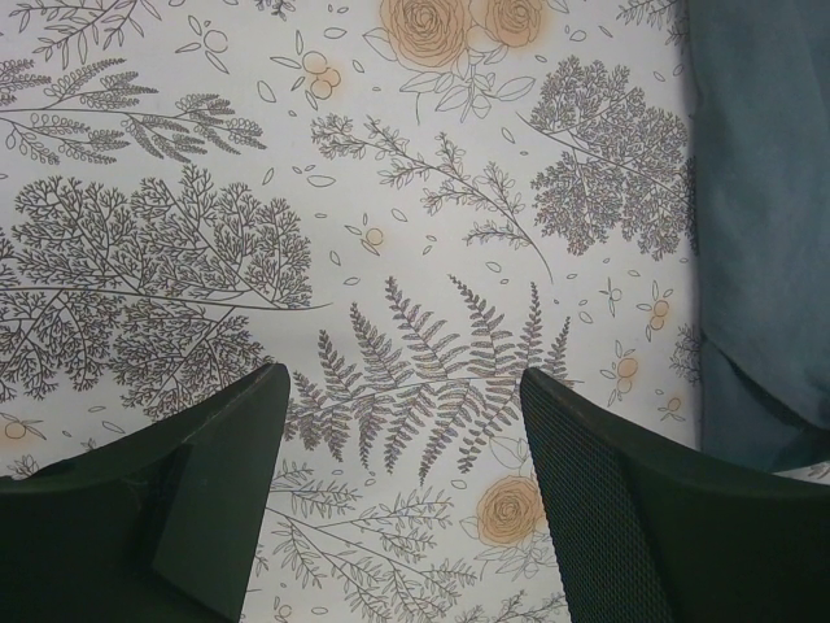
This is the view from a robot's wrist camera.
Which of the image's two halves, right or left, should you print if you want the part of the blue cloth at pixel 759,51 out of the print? Left.
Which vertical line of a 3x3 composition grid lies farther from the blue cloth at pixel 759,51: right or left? Left.
